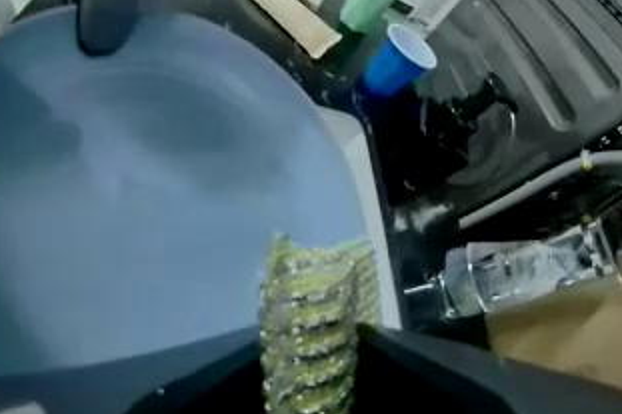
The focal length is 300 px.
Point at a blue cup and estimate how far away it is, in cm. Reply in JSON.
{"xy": [407, 57], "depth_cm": 32.3}
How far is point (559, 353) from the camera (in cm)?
21.2
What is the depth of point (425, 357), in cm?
6.9
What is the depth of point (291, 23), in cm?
35.1
